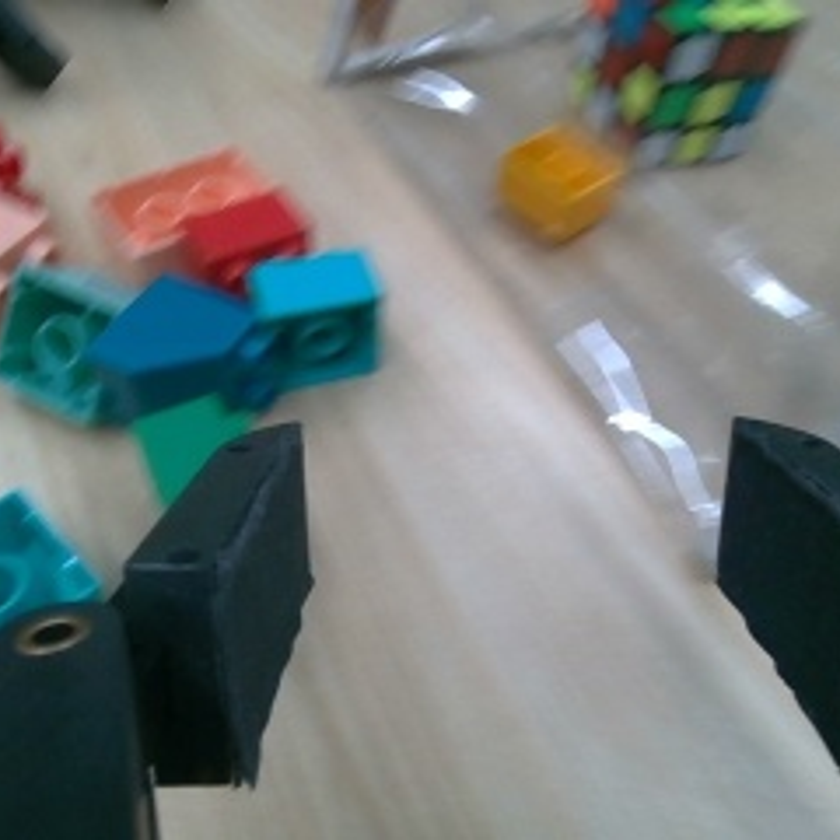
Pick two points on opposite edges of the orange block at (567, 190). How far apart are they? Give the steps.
Real span ≈ 3.7 cm
Endpoints: (532, 137), (590, 225)
Span in pixels = √((590 − 532)² + (225 − 137)²) = 105 px
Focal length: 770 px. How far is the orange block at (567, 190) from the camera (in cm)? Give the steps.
Depth = focal length × real span / span in pixels = 770 × 3.7 / 105 = 27.1 cm
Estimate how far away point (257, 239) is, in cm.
20.7
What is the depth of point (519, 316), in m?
0.246
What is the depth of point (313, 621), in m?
0.180
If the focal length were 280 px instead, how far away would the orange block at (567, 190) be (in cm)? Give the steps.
Depth = focal length × real span / span in pixels = 280 × 3.7 / 105 = 9.9 cm
